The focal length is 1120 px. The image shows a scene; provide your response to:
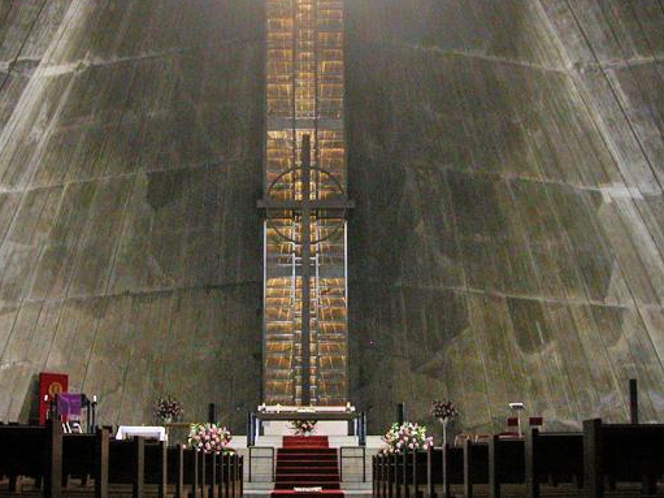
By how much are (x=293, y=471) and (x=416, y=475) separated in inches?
303

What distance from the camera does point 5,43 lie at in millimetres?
12568

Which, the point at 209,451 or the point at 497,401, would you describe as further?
the point at 497,401

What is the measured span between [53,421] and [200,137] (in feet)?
48.9

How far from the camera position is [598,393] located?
16.9 meters

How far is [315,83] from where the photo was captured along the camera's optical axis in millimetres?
18714

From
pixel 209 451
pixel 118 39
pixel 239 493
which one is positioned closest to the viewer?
pixel 209 451

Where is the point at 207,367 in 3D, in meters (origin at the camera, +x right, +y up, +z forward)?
(-2.03, -1.92, 18.06)

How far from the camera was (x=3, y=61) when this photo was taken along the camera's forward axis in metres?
12.7

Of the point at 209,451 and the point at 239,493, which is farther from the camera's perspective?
the point at 239,493

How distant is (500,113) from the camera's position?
659 inches

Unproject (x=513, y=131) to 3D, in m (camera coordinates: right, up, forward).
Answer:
(2.71, 1.74, 16.74)

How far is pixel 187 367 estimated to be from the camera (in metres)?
18.0

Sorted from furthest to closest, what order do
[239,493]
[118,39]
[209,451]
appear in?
[118,39] > [239,493] > [209,451]

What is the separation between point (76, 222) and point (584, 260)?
7.69 meters

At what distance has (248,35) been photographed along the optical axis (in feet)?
59.8

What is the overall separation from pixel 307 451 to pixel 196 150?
525 cm

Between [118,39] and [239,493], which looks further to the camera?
[118,39]

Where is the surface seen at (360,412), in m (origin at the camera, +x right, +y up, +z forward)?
(0.46, -2.63, 17.92)

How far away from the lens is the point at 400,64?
713 inches

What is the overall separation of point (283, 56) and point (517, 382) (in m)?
6.59

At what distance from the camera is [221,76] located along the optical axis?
18030 millimetres

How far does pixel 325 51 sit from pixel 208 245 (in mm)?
3795
